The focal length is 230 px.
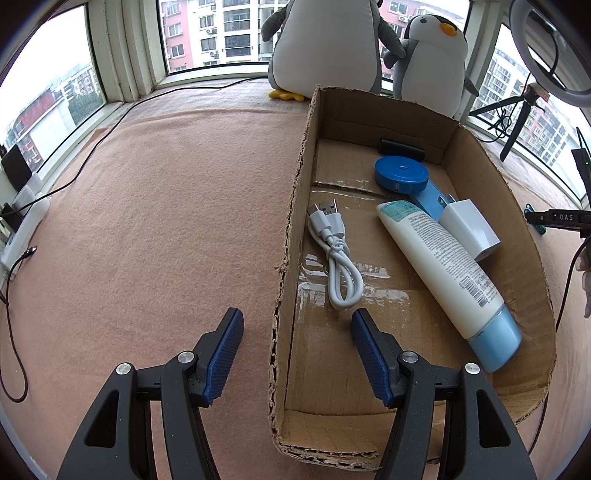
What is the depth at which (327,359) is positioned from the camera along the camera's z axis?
11.6cm

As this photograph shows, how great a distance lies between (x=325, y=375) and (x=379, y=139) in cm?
22.4

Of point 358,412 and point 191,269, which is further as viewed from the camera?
point 191,269

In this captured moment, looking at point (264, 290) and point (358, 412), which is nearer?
point (358, 412)

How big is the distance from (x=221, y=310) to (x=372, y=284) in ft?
0.32

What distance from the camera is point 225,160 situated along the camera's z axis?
204mm

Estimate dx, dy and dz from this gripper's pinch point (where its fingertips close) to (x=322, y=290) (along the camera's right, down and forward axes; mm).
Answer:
(16, -11, 6)

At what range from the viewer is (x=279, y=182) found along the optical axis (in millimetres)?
190

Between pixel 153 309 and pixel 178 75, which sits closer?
pixel 153 309

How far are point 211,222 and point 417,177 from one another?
0.564 ft

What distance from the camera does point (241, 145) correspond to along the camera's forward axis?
8.60 inches

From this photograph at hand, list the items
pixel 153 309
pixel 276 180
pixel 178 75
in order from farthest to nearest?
1. pixel 178 75
2. pixel 276 180
3. pixel 153 309

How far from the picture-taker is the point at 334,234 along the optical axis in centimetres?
14.2

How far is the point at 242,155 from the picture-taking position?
20.9 cm

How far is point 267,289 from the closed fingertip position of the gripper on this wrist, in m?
0.02

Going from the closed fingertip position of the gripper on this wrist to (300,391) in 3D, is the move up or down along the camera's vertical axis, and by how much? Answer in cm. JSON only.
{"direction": "down", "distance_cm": 4.1}

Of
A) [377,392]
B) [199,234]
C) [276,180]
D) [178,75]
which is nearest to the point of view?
[377,392]

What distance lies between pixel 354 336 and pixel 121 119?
0.50 metres

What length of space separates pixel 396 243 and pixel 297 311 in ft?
0.27

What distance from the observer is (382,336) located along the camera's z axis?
9.1 cm

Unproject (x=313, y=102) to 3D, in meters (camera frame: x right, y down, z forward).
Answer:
(0.013, -0.115, 0.149)

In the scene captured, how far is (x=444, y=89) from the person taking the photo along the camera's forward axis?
0.24 metres

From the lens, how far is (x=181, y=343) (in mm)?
119

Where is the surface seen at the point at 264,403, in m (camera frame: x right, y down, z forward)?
(-0.018, 0.085, 0.106)

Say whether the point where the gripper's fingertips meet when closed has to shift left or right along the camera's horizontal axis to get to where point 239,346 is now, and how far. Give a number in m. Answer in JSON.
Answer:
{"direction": "left", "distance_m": 0.033}

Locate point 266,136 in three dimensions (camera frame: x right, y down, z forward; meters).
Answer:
(-0.033, -0.126, 0.228)

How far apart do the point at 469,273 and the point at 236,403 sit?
15.8 centimetres
